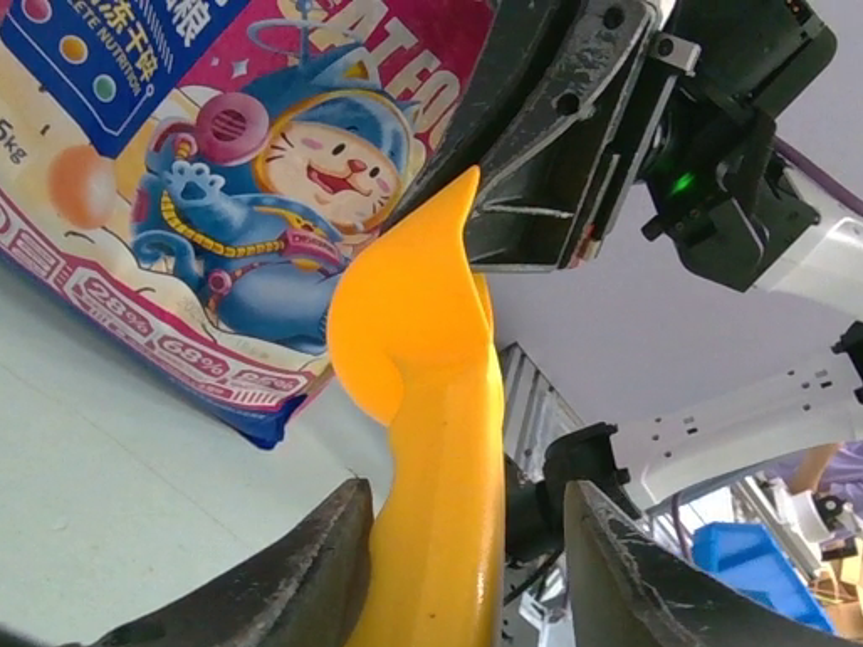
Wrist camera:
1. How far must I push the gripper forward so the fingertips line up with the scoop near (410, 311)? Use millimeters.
46 mm
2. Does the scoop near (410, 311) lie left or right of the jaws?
Left
